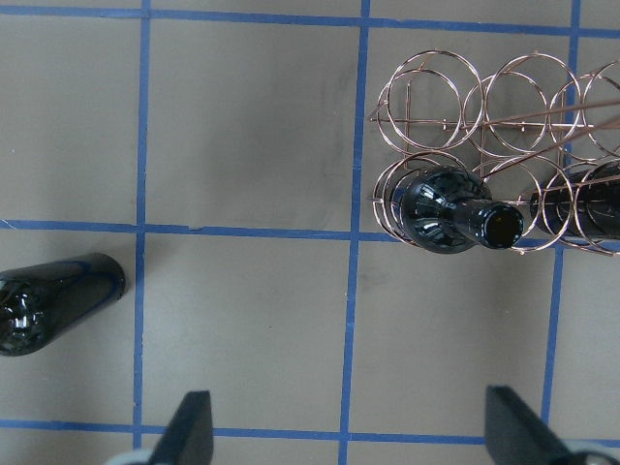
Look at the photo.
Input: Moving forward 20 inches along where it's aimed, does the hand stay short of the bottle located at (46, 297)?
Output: no
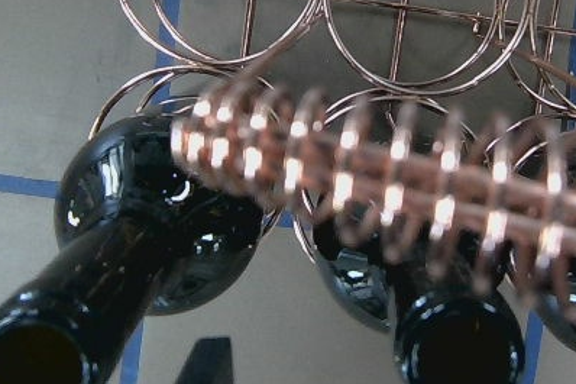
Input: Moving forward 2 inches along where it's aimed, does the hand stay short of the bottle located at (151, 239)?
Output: no
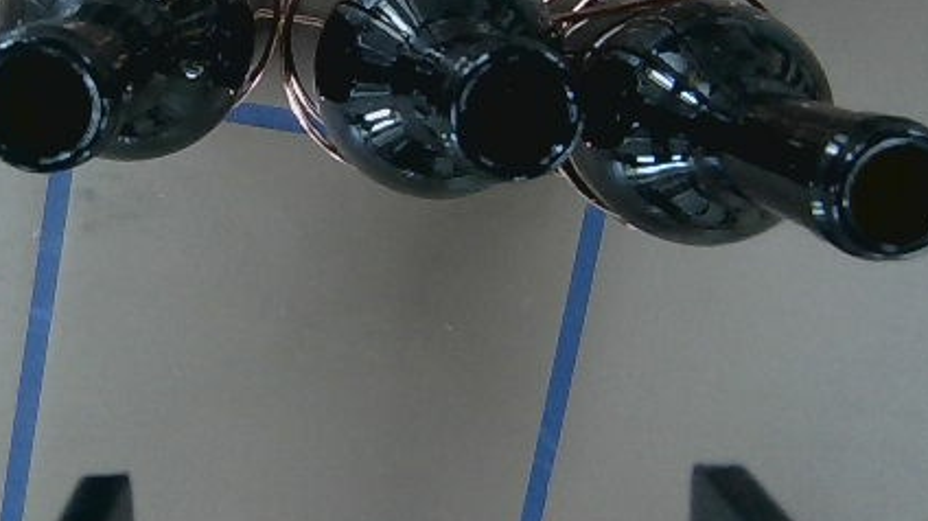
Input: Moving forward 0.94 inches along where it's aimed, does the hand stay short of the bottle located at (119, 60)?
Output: yes
